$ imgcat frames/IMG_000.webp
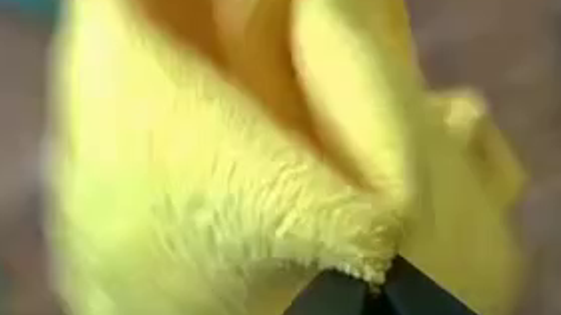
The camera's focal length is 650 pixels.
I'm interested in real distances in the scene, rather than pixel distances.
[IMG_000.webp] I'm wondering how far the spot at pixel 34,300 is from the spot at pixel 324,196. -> 10.0 in
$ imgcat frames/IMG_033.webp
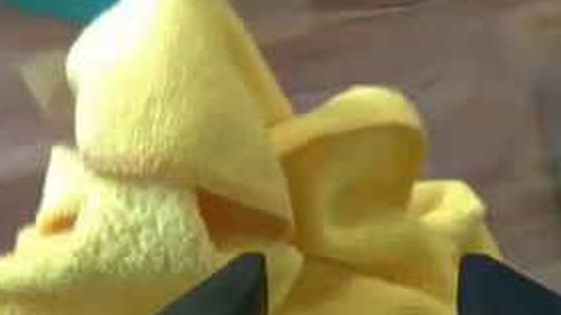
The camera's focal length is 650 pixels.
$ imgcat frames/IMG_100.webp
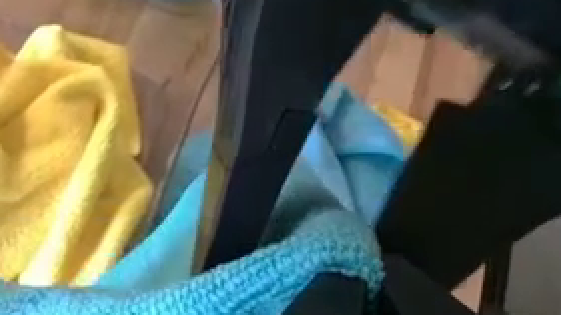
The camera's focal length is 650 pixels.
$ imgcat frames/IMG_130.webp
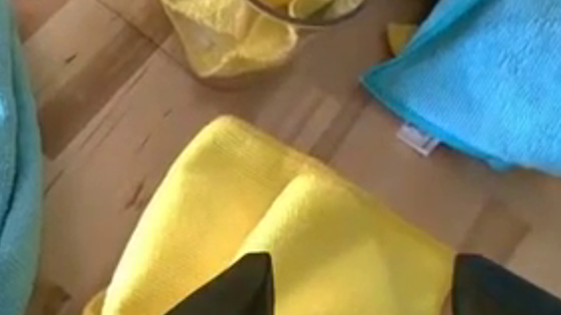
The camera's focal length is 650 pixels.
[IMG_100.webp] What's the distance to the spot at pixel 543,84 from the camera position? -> 5.4 in
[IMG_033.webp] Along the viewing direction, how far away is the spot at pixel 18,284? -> 7.8 in
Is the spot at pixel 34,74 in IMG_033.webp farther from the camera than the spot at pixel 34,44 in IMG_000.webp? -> No
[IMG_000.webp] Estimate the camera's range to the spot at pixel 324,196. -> 4.1 in
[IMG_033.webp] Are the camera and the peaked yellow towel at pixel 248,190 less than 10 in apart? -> Yes
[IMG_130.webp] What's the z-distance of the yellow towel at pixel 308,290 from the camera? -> 10.5 in
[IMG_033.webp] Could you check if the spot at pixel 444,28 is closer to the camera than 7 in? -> No
